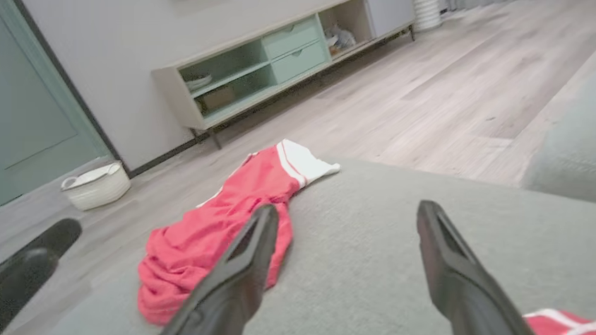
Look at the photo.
Weighing the TV cabinet against the white basket for camera distance, the nearer is the white basket.
The Euclidean distance from the TV cabinet to the white basket measures 4 ft.
